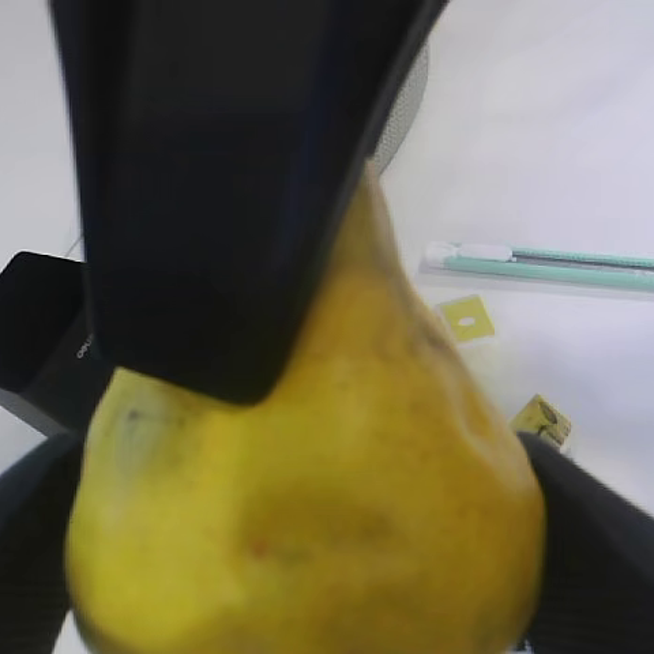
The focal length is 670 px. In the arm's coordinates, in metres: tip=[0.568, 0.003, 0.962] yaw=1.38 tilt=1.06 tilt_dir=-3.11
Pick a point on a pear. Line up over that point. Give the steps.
Pear: at (304, 518)
Going straight down, the gripper lands at: (289, 481)
Offset right in the image ~ 0.016 m
Offset up in the image ~ -0.022 m
Image right, in the arm's axes = (cos(yaw), sin(yaw)) = (cos(1.38), sin(1.38)) = (0.190, 0.982)
Image up, in the arm's axes = (-sin(yaw), cos(yaw)) = (-0.982, 0.190)
Move = offset right * image right + offset up * image up = 0.016 * (0.190, 0.982) + (-0.022) * (-0.982, 0.190) = (0.025, 0.012) m
Goal = tip + move = (0.568, 0.003) + (0.025, 0.012) = (0.593, 0.015) m
Distance to move = sqrt(0.025**2 + 0.012**2) = 0.028 m
Lined up before moving (within 0.02 m)? 0.028 >= 0.02, so no
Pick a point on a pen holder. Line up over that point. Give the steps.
Pen holder: at (25, 342)
Going straight down, the gripper lands at: (289, 481)
Offset right in the image ~ -0.176 m
Offset up in the image ~ 0.135 m
Image right, in the arm's axes = (cos(yaw), sin(yaw)) = (cos(1.38), sin(1.38)) = (0.190, 0.982)
Image up, in the arm's axes = (-sin(yaw), cos(yaw)) = (-0.982, 0.190)
Move = offset right * image right + offset up * image up = -0.176 * (0.190, 0.982) + 0.135 * (-0.982, 0.190) = (-0.166, -0.147) m
Goal = tip + move = (0.568, 0.003) + (-0.166, -0.147) = (0.402, -0.144) m
Distance to move = sqrt((-0.166)**2 + (-0.147)**2) = 0.222 m
Lined up before moving (within 0.02 m)? 0.222 >= 0.02, so no
